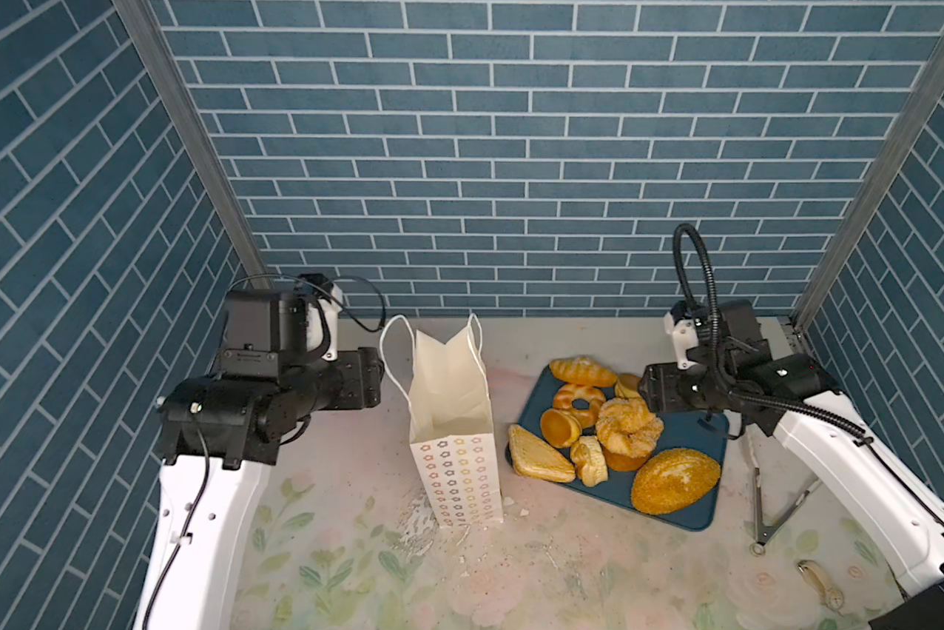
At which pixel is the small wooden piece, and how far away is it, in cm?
(830, 597), 83.4 cm
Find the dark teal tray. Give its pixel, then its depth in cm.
(709, 438), 103.3 cm
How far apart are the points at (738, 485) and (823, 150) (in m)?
0.62
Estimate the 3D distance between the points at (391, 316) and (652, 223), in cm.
61.0
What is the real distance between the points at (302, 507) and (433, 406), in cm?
28.9
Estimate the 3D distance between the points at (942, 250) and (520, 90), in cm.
72.4
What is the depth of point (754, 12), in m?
0.81
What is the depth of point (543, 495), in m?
0.97
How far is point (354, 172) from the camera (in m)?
1.01
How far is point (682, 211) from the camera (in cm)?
106.5
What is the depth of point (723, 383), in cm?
57.9
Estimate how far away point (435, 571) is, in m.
0.88
